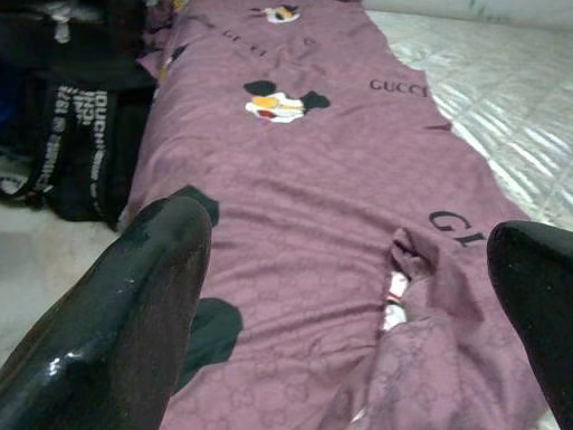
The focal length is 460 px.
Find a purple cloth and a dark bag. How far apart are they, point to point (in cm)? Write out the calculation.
Purple cloth: pixel (288, 112), depth ≈ 67.6 cm
Dark bag: pixel (92, 106), depth ≈ 93.8 cm
Offset across the image ≈ 43.1 cm
Depth offset = 93.8 − 67.6 = 26.2 cm
Distance = √(offset across the image² + depth offset²) = √(43.1² + 26.2²) = 50.4 cm
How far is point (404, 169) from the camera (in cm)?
58.0
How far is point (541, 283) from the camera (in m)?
0.082
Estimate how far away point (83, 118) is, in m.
0.942
